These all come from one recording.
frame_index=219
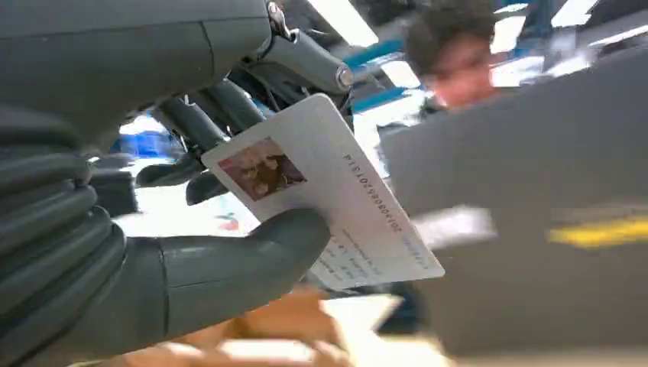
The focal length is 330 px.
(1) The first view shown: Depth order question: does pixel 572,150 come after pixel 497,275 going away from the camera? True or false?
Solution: False
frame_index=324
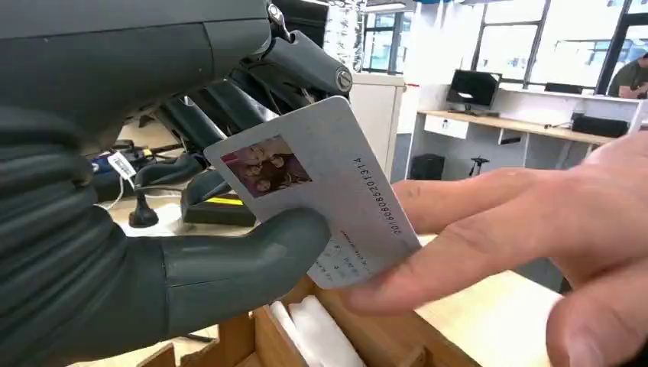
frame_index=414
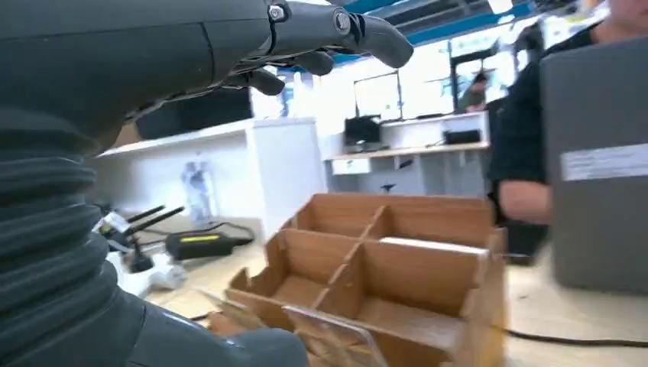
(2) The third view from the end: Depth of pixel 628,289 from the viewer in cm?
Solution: 28.2
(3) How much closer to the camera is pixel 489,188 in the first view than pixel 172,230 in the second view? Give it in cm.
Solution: 13.8
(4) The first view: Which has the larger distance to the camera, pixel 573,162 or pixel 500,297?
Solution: pixel 500,297
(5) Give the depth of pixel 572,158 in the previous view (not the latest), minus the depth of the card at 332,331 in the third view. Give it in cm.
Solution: 183.9
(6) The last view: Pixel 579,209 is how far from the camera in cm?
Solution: 32.6
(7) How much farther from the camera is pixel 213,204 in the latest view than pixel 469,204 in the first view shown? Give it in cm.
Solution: 68.0
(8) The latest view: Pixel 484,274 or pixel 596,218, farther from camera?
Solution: pixel 596,218
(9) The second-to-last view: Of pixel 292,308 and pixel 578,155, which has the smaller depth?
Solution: pixel 292,308
